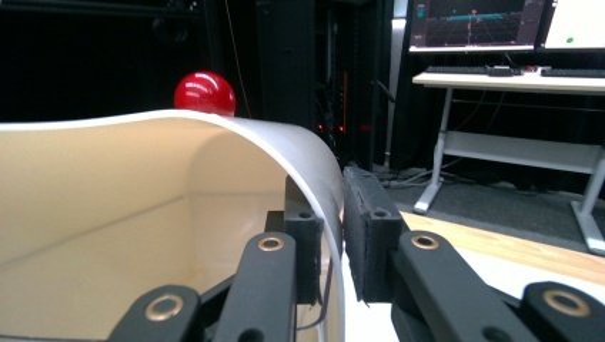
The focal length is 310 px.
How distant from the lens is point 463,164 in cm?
194.8

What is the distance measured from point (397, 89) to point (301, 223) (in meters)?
1.89

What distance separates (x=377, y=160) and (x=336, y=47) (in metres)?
0.75

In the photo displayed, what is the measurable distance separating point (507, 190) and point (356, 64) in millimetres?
1172

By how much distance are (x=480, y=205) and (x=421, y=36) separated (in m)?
0.96

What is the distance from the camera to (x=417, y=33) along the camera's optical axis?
1.60 meters

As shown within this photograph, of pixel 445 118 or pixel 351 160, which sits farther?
pixel 351 160

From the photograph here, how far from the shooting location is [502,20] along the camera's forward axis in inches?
55.81

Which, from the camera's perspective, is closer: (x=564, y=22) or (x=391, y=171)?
(x=564, y=22)

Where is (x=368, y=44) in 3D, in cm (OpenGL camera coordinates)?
(35.1, 66.2, -162.5)

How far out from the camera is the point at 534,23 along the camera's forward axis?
54.00 inches

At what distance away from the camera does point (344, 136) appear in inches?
76.40

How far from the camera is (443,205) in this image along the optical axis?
1.70 metres

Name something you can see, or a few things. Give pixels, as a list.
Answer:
- red knob [206, 91]

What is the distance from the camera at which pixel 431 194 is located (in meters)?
1.72

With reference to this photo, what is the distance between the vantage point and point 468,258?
1.295 feet

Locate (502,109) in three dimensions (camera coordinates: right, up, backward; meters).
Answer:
(1.083, 0.333, -1.661)

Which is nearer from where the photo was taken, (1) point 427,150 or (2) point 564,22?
(2) point 564,22
